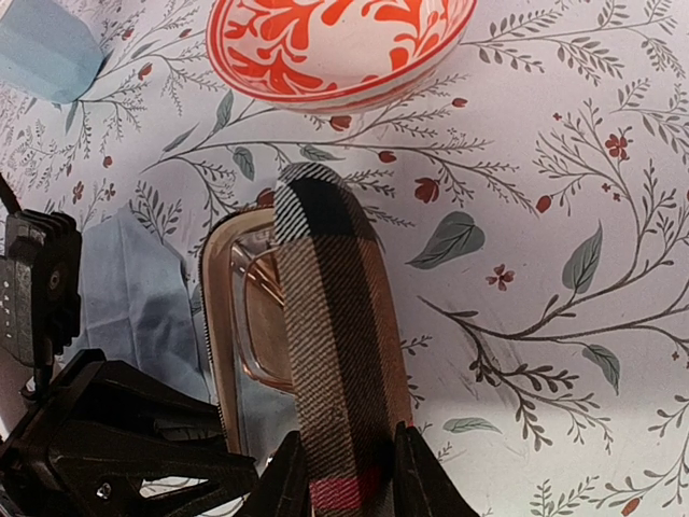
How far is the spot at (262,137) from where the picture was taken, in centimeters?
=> 18.4cm
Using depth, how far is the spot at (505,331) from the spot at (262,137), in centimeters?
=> 15.1cm
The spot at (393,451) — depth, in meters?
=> 0.087m
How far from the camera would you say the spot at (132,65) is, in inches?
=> 9.1in
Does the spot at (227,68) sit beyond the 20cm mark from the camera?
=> No
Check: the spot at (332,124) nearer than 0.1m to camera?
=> No
